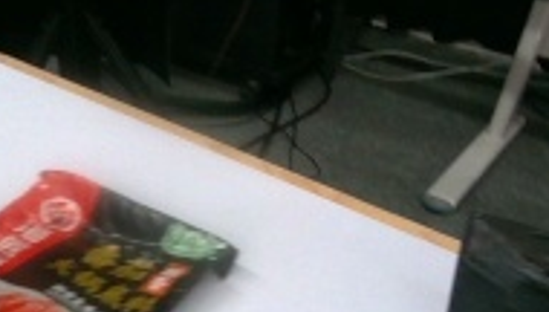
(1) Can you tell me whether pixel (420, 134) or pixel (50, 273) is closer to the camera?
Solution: pixel (50, 273)
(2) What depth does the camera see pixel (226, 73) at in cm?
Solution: 186.7 centimetres
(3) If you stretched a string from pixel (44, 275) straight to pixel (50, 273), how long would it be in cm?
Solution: 0.4 centimetres
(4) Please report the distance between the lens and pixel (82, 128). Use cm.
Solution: 53.1 centimetres
